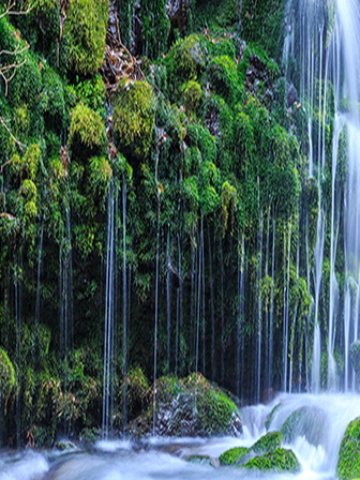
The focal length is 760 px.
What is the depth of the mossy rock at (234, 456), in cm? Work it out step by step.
Opposite edges: (218, 460), (250, 451)
Actual size ≈ 33.8 cm
Size in pixels = √((250 - 218)² + (460 - 451)²) = 33 px
Distance = focal length × actual size / size in pixels = 760 × 33.8 / 33 = 778.4 cm
